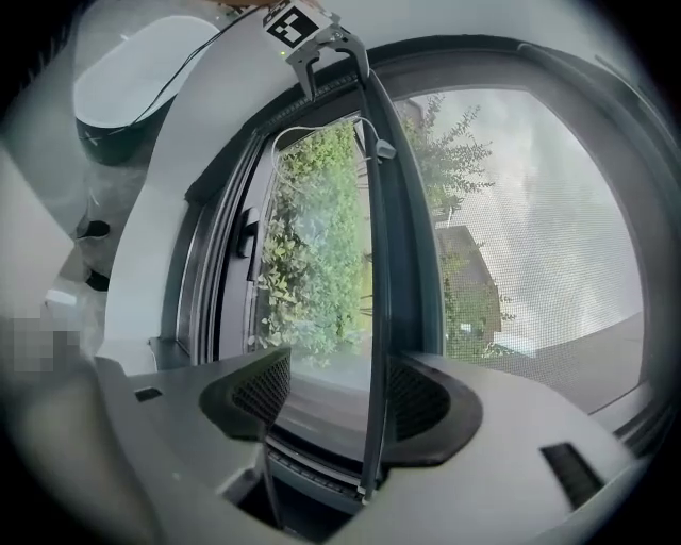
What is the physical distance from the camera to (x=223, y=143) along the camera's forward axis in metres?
0.389

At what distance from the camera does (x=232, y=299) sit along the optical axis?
11.12 inches

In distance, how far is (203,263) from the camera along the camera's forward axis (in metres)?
0.251

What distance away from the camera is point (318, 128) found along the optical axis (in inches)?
13.51

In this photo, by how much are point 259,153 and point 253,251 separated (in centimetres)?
30.0

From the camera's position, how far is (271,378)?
0.226 ft

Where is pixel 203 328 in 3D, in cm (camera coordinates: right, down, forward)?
(-24.7, 10.4, 22.9)

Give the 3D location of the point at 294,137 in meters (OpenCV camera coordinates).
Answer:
(-0.132, -0.378, 0.371)

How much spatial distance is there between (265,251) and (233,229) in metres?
0.091

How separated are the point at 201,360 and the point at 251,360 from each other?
0.284 m

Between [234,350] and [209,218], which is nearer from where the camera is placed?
[234,350]

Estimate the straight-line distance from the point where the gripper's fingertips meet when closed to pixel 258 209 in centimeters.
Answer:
36.6

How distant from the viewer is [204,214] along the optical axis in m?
0.701

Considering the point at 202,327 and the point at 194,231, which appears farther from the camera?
the point at 194,231

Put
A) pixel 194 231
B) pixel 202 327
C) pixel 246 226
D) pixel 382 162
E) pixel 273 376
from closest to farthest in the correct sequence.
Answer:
pixel 273 376, pixel 382 162, pixel 202 327, pixel 246 226, pixel 194 231

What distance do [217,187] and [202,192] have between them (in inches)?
4.21

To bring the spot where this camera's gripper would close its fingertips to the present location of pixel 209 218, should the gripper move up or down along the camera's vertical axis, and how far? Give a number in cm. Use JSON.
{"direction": "up", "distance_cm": 34.0}

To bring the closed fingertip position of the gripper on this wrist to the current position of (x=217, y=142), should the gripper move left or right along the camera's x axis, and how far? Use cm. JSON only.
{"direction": "left", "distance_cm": 41.3}

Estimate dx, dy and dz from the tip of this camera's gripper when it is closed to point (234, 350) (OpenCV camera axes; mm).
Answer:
(-203, 105, 160)

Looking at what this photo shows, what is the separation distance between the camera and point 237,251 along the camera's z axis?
0.295 meters

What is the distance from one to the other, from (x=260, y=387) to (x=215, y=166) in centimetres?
77.8

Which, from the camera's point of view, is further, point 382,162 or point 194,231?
point 194,231

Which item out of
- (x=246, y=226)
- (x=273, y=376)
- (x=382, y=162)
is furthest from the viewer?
(x=246, y=226)

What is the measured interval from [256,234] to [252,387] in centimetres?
29.1

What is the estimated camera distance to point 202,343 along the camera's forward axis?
0.222 meters

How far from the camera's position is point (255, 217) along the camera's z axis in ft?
1.065

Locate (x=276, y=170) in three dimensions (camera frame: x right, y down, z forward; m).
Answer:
(-0.176, -0.273, 0.381)
